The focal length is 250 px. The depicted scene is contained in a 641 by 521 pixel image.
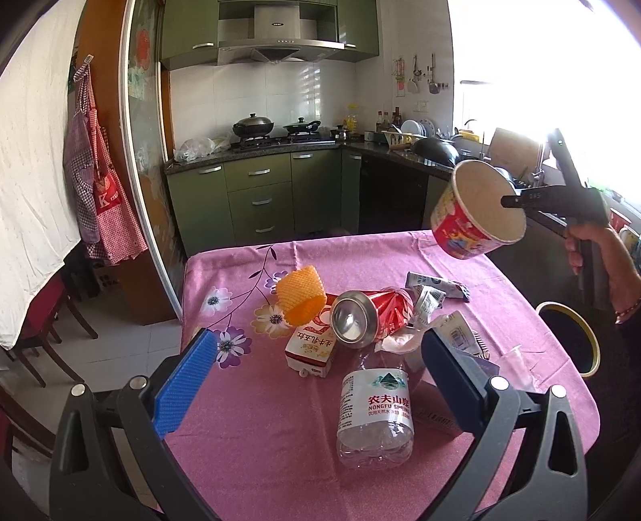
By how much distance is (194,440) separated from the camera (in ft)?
0.630

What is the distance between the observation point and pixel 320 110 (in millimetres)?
1999

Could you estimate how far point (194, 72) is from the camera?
55.74 inches

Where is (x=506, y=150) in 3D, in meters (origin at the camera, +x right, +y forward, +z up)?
(1.051, 1.005, 0.624)

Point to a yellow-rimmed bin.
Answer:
(590,341)

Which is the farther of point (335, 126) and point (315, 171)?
point (335, 126)

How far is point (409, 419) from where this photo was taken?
16.8 cm

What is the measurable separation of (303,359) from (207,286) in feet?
0.859

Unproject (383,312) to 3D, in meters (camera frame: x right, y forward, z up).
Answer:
(0.069, 0.260, -0.056)

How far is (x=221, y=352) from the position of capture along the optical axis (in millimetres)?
305

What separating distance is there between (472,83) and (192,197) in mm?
2070

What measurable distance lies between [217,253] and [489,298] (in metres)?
0.539

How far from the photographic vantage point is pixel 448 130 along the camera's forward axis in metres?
1.384

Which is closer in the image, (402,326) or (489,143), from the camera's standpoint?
(402,326)

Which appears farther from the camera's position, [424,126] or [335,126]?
[335,126]

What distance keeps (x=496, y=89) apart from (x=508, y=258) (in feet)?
3.840

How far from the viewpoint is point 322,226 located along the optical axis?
6.578 feet

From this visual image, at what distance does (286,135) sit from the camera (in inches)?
74.86
